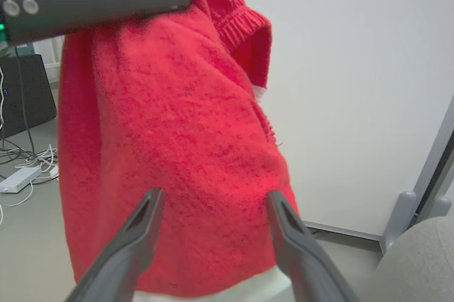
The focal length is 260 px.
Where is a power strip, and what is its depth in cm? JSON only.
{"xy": [19, 179], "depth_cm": 112.8}
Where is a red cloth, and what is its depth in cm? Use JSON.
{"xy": [164, 126], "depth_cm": 10.6}
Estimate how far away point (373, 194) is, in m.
0.690
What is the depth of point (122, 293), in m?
0.068
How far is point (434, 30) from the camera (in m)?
0.480
